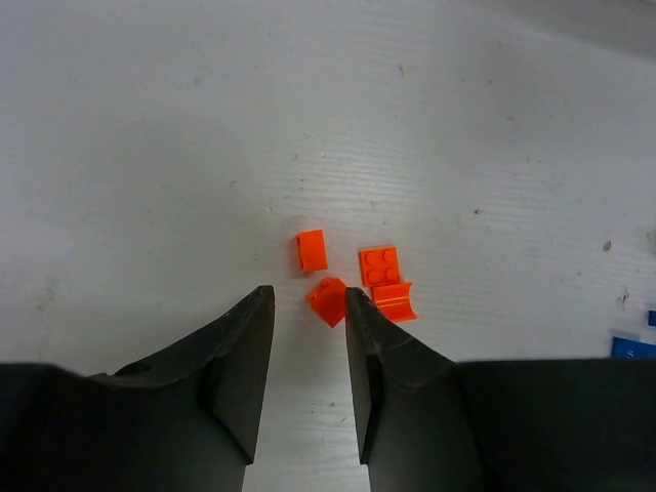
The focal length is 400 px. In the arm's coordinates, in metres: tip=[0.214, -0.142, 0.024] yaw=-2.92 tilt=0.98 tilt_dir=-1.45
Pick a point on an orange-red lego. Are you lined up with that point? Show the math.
Orange-red lego: pixel (311, 243)
Where the gripper would land, going straight down: (309, 294)
Offset right in the picture ≈ 0.000 m
Offset up in the picture ≈ 0.021 m
Picture right, in the arm's axes = (cos(yaw), sin(yaw)) = (cos(-2.92), sin(-2.92)) = (-0.976, -0.220)
Picture up, in the arm's axes = (-sin(yaw), cos(yaw)) = (0.220, -0.976)
Move = offset right * picture right + offset up * picture up = 0.000 * (-0.976, -0.220) + 0.021 * (0.220, -0.976) = (0.005, -0.020) m
Goal = tip + move = (0.214, -0.142) + (0.005, -0.020) = (0.219, -0.162) m
Distance to move = sqrt(0.005^2 + (-0.020)^2) = 0.021 m
Lined up (within 0.02 m)? 0.021 >= 0.02, so no
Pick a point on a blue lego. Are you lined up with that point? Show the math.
Blue lego: pixel (625, 349)
Where the gripper would land, going straight down: (309, 294)
Offset right in the picture ≈ 0.151 m
Offset up in the picture ≈ -0.027 m
Picture right, in the arm's axes = (cos(yaw), sin(yaw)) = (cos(-2.92), sin(-2.92)) = (-0.976, -0.220)
Picture up, in the arm's axes = (-sin(yaw), cos(yaw)) = (0.220, -0.976)
Move = offset right * picture right + offset up * picture up = 0.151 * (-0.976, -0.220) + (-0.027) * (0.220, -0.976) = (-0.153, -0.007) m
Goal = tip + move = (0.214, -0.142) + (-0.153, -0.007) = (0.061, -0.149) m
Distance to move = sqrt((-0.153)^2 + (-0.007)^2) = 0.153 m
Lined up (within 0.02 m)? 0.153 >= 0.02, so no
